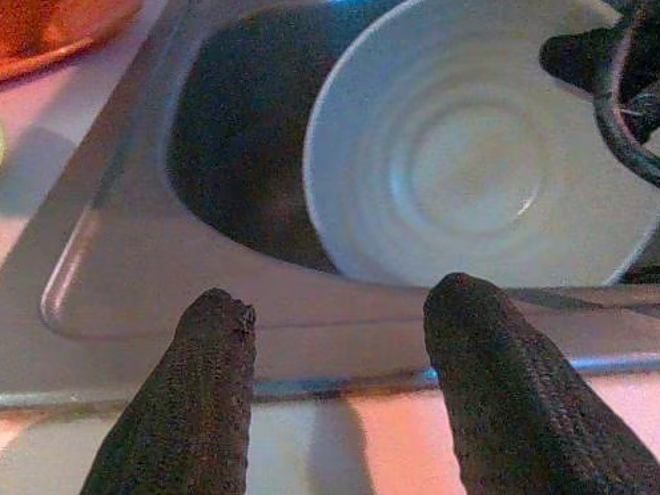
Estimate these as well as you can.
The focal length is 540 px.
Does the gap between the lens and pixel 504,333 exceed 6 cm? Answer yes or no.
Yes.
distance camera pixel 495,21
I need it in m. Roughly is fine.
0.24 m.
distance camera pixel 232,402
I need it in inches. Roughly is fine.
3 in from the camera.
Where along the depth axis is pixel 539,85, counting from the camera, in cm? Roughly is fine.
The camera is 25 cm from pixel 539,85.
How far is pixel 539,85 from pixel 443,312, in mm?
189 mm or so.
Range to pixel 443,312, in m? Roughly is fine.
I'd estimate 0.09 m.
